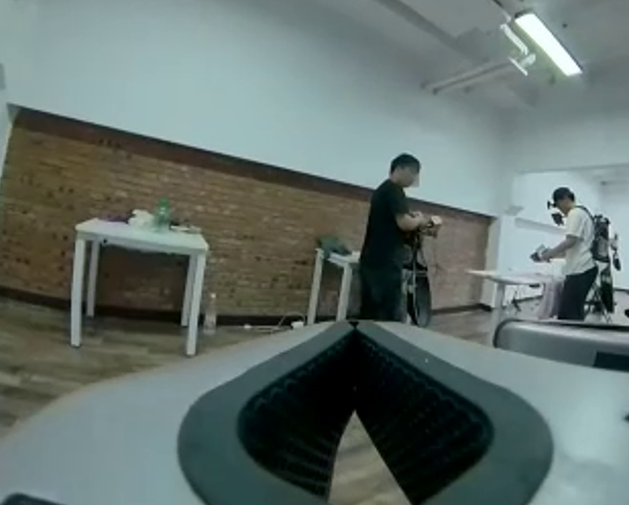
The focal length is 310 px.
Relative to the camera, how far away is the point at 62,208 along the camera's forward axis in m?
2.036

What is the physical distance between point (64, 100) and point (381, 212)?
2466mm

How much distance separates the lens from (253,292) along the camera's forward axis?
2.833 m

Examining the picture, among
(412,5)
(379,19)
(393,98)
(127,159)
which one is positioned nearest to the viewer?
(412,5)

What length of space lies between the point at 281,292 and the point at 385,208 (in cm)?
135.9

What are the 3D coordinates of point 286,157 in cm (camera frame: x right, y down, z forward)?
(-25.9, -81.0, 256.9)

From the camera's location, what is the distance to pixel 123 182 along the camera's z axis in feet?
7.201

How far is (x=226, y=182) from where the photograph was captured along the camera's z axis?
8.343ft

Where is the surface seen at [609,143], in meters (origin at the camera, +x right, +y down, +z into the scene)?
(3.701, -1.147, 2.677)

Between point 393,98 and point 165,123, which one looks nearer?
point 165,123

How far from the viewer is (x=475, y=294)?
4311 millimetres

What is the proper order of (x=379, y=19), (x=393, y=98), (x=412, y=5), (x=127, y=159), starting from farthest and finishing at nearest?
(x=393, y=98)
(x=379, y=19)
(x=127, y=159)
(x=412, y=5)

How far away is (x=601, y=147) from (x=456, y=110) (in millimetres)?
2003

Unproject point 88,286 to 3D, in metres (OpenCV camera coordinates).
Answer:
(-1.753, 0.338, 2.209)

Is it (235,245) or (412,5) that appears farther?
(235,245)

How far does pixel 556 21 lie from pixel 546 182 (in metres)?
2.832

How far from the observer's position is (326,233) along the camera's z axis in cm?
304.3

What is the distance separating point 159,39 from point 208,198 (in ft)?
4.438

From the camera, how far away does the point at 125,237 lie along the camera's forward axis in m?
1.764

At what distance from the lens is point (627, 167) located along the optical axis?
2.619 meters

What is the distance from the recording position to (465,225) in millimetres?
3964

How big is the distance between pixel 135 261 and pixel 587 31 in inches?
198.11

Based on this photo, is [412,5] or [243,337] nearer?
[412,5]
